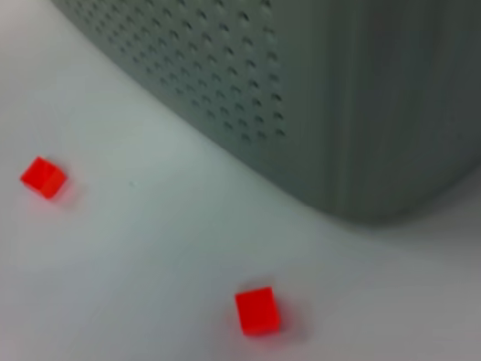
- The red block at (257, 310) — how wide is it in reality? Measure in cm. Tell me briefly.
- From the image, the width of the red block at (257, 310) is estimated at 1.7 cm.
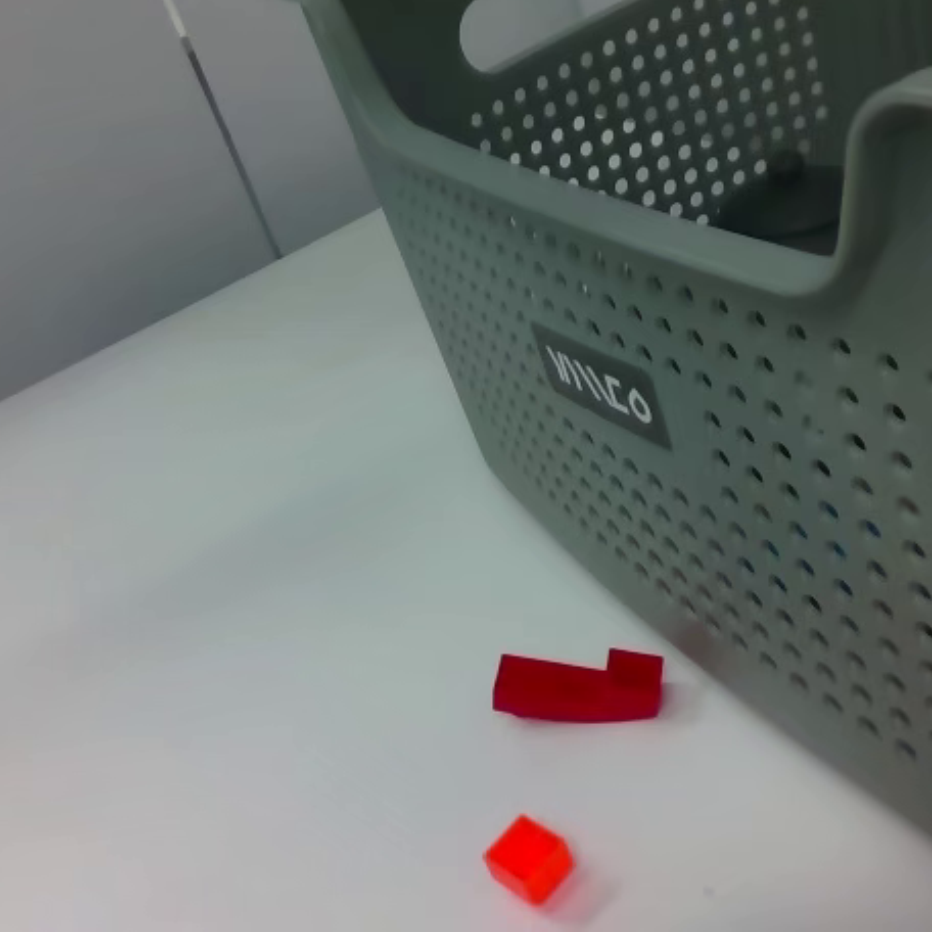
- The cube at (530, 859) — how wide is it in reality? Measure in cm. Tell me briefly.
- From the image, the width of the cube at (530, 859) is estimated at 1.9 cm.
